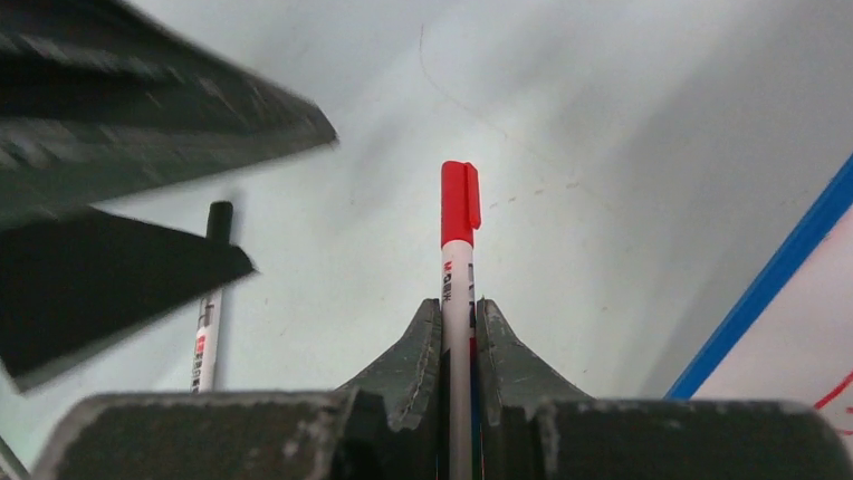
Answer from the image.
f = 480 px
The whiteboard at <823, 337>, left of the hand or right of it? Right
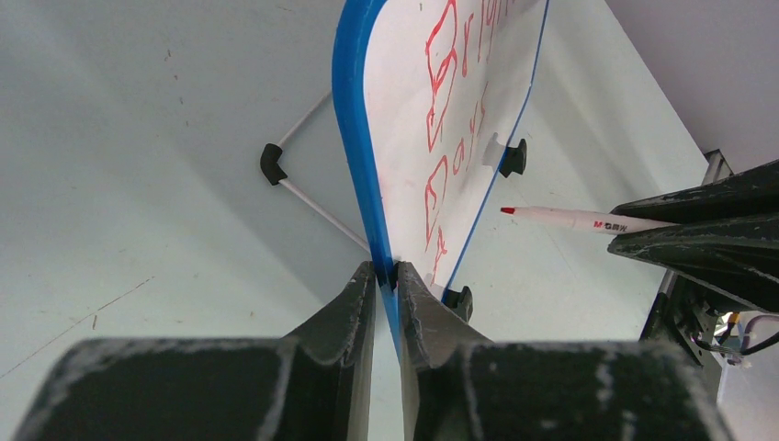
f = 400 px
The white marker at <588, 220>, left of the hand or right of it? Right
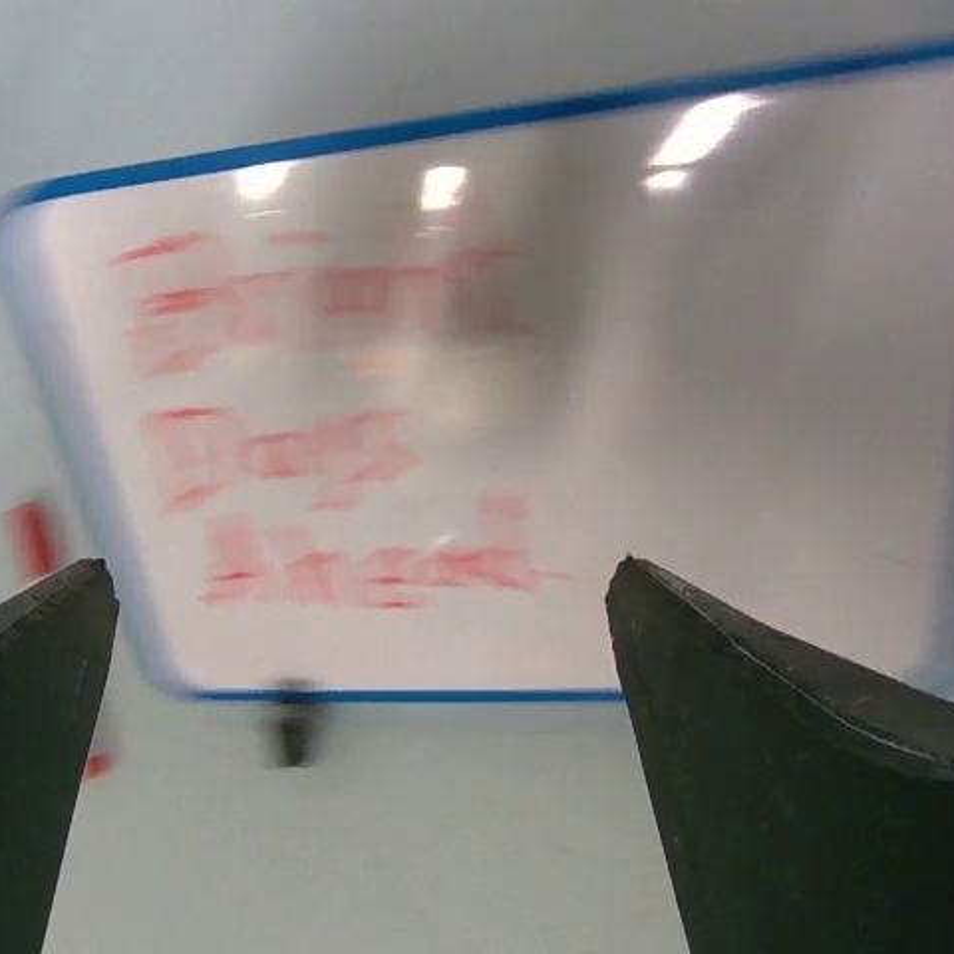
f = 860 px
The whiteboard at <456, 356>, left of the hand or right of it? Right
